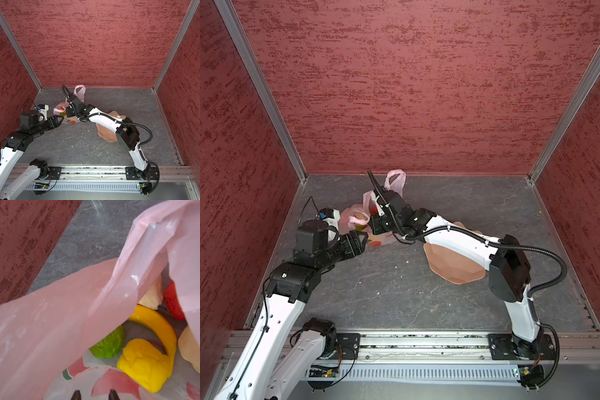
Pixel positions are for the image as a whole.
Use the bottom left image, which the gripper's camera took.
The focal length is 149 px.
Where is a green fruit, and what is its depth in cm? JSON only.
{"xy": [108, 344], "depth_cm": 22.8}
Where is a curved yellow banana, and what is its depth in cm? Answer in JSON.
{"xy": [157, 324], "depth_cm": 23.5}
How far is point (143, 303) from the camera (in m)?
0.24
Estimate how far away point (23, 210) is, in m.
0.40
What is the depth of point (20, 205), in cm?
39.1
